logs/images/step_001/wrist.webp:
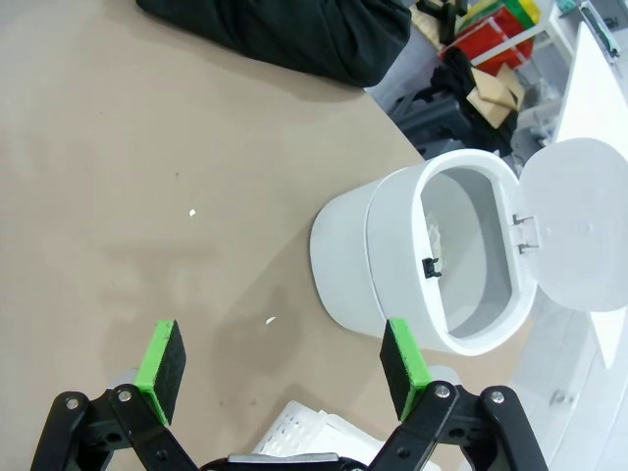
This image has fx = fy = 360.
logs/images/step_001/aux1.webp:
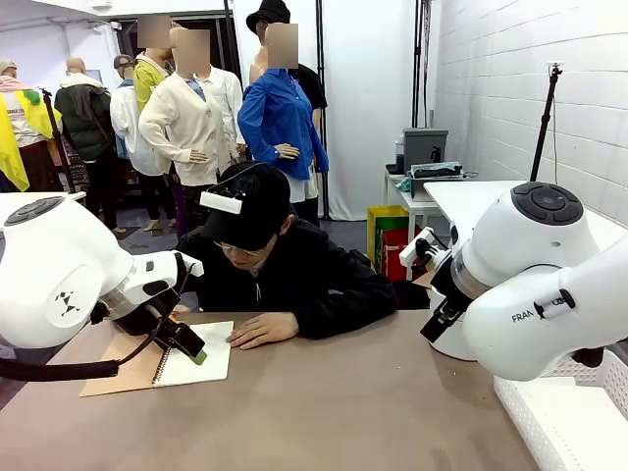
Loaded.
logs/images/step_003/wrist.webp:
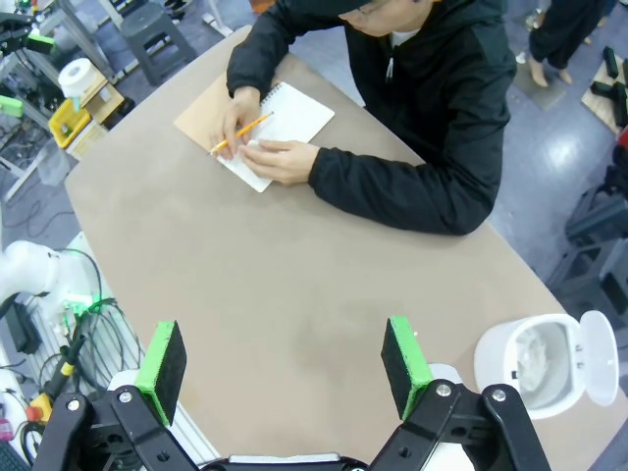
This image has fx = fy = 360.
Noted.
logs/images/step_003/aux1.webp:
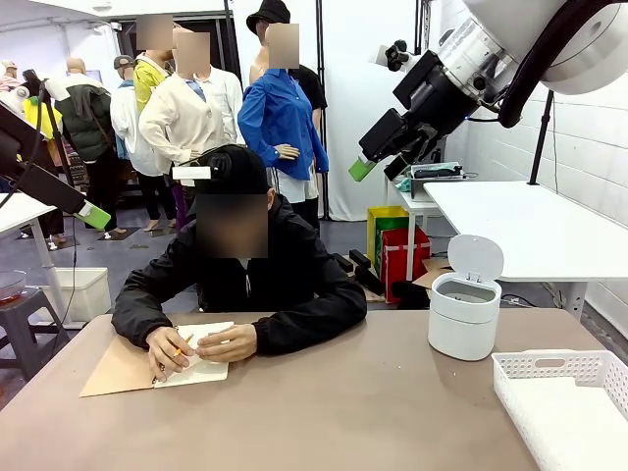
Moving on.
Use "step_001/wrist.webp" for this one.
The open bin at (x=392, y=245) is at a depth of 203 millimetres.
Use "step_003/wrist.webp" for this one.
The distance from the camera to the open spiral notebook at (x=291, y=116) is 654 millimetres.
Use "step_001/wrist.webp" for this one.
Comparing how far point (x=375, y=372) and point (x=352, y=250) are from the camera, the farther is point (x=375, y=372).
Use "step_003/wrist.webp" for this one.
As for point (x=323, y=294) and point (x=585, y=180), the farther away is point (x=585, y=180).
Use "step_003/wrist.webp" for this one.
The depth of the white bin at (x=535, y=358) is 449 millimetres.
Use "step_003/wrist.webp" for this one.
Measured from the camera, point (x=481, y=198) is 503 millimetres away.
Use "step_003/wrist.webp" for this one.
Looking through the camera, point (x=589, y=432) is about 428 millimetres away.
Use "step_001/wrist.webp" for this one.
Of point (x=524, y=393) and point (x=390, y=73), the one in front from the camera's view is point (x=524, y=393).
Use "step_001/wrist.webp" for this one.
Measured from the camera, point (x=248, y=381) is 274 millimetres away.
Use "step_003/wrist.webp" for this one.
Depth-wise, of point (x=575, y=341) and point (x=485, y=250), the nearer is point (x=575, y=341).
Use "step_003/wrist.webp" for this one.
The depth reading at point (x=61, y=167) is 1690 millimetres.
